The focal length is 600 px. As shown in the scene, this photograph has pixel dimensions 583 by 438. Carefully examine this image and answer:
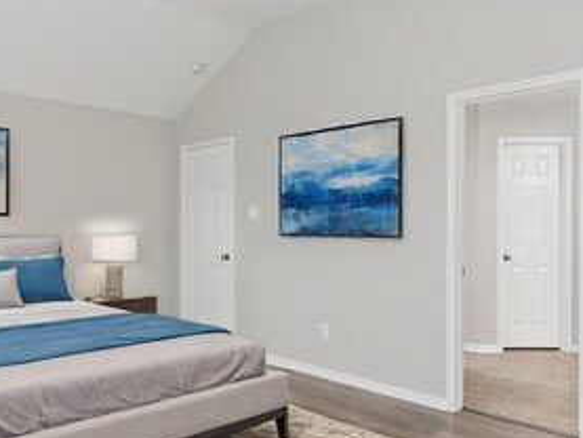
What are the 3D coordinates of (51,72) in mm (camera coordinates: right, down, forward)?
(-2050, -1249, 5133)

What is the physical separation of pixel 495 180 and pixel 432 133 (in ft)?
7.31

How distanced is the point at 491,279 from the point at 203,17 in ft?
12.1

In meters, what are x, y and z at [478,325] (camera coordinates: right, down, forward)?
(1.86, 1.06, 5.91)

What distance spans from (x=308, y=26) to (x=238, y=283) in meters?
2.36

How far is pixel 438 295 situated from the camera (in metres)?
4.05

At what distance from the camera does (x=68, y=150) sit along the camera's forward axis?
18.2ft

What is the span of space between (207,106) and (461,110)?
2798 mm

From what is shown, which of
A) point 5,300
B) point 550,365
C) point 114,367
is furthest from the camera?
point 550,365

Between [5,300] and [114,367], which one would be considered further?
[5,300]

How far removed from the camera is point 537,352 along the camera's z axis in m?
5.79

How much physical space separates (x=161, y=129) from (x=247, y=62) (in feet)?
4.33

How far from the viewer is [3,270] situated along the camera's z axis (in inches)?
177

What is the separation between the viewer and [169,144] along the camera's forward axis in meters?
6.33

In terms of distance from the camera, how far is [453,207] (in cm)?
398

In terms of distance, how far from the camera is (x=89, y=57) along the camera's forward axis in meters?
5.13

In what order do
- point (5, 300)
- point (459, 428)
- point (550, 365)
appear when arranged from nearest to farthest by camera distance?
point (459, 428) → point (5, 300) → point (550, 365)

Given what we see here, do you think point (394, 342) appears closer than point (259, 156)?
Yes

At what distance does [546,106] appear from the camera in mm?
6004

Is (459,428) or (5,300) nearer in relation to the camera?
(459,428)

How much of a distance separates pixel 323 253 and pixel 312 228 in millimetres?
222

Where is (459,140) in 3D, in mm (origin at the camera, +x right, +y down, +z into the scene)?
(1140, -532, 4034)

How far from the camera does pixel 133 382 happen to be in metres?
2.82
